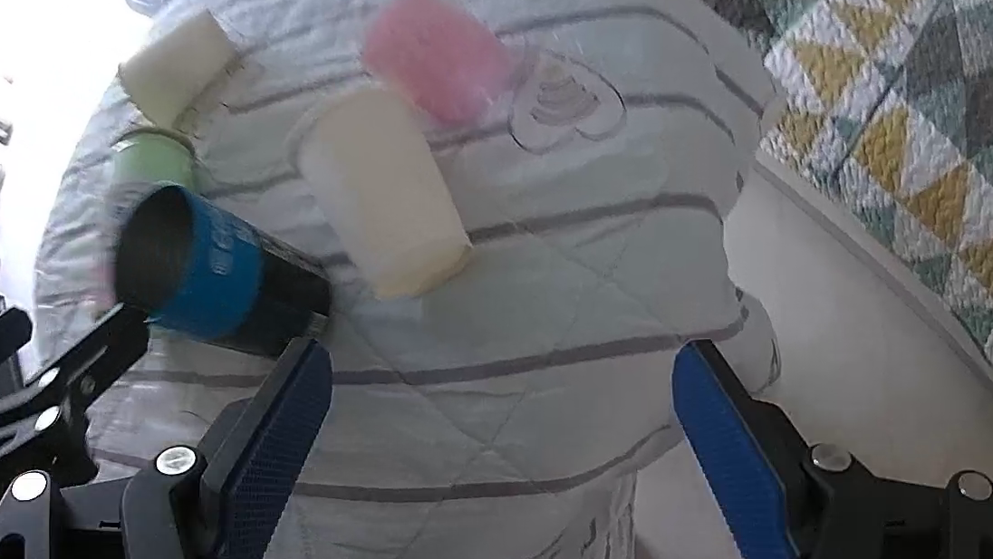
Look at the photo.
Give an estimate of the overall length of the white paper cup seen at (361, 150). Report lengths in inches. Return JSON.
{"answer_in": 4.1}

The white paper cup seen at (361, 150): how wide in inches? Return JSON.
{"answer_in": 2.3}

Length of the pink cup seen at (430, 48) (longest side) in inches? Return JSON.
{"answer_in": 3.2}

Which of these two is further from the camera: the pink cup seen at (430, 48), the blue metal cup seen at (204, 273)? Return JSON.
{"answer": "pink cup"}

